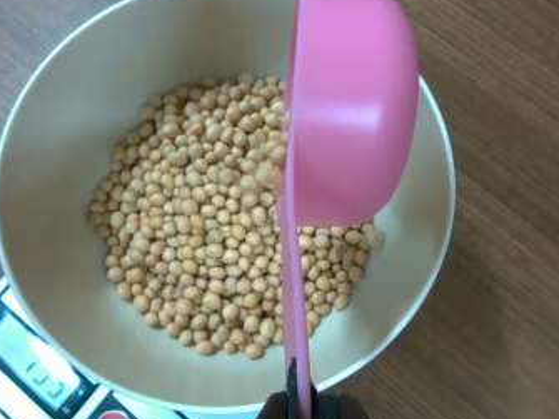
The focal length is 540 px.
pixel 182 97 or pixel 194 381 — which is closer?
pixel 194 381

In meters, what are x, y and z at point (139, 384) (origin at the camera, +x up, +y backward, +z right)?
(-0.060, -0.186, -0.047)

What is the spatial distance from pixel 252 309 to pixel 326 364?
51 millimetres

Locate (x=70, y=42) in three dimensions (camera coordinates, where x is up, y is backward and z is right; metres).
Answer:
(0.064, -0.215, -0.080)

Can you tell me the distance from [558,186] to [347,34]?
0.23 meters

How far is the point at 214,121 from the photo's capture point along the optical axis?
249 mm

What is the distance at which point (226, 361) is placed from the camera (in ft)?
0.75

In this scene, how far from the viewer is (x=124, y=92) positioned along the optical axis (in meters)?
0.25

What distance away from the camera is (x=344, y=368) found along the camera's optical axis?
180mm

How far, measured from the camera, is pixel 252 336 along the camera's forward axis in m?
0.24

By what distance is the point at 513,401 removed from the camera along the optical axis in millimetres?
268

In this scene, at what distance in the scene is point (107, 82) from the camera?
237 millimetres

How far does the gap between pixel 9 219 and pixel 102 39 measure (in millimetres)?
80

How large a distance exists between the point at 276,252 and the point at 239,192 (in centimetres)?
3.1

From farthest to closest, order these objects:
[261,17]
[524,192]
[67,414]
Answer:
[524,192] > [67,414] > [261,17]

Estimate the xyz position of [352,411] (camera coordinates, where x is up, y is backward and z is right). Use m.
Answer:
(-0.031, -0.082, 0.011)

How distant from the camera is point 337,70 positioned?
0.13 metres

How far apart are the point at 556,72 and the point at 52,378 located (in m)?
0.33

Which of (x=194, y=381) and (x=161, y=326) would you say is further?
(x=161, y=326)

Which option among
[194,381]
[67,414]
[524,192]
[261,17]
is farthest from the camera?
[524,192]

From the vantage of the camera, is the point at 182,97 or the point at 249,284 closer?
the point at 249,284

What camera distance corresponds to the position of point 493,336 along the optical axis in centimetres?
27.8

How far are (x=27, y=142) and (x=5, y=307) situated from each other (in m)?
0.10
